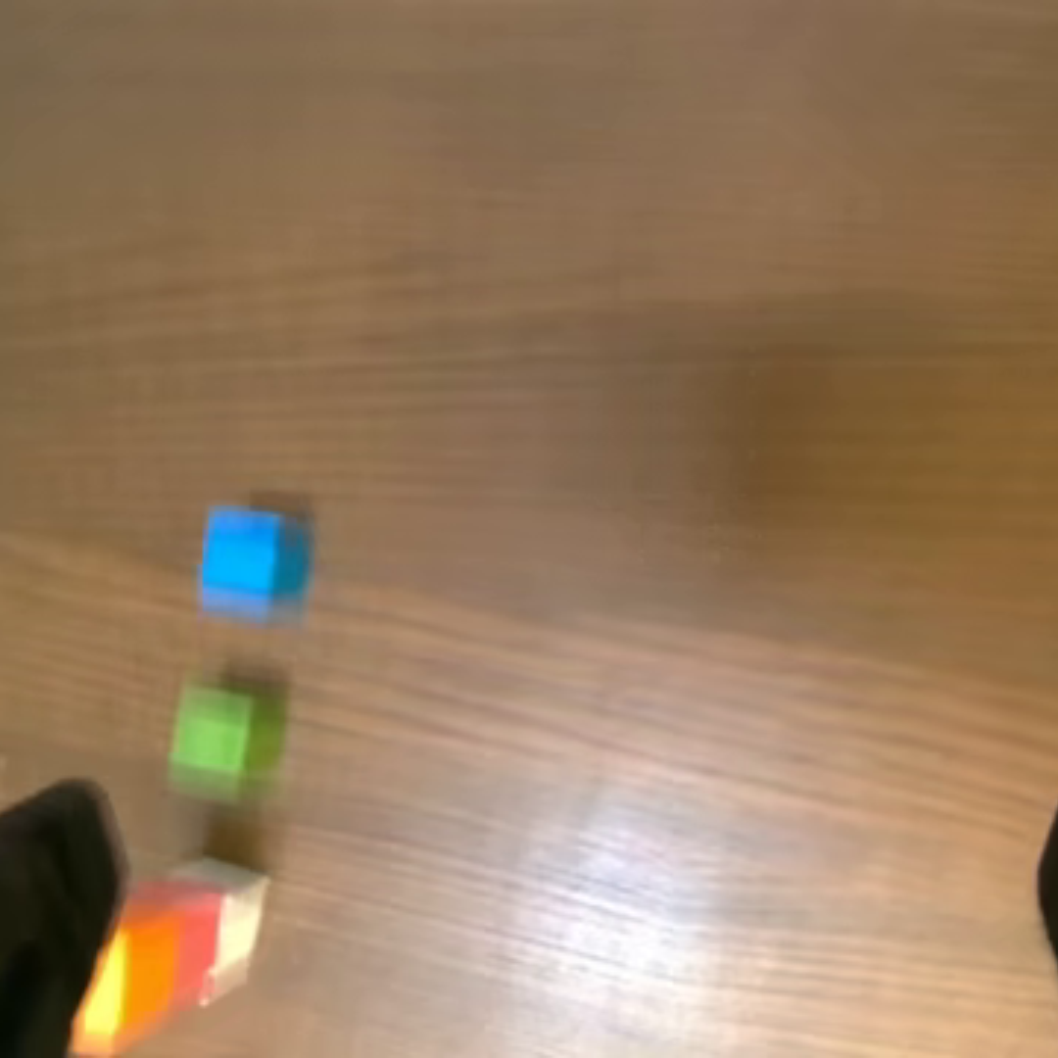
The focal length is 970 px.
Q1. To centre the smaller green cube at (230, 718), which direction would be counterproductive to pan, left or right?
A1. Right.

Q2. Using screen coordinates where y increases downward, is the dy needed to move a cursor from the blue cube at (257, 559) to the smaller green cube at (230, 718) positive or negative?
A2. Positive.

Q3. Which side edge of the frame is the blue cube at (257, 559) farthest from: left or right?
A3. Right.

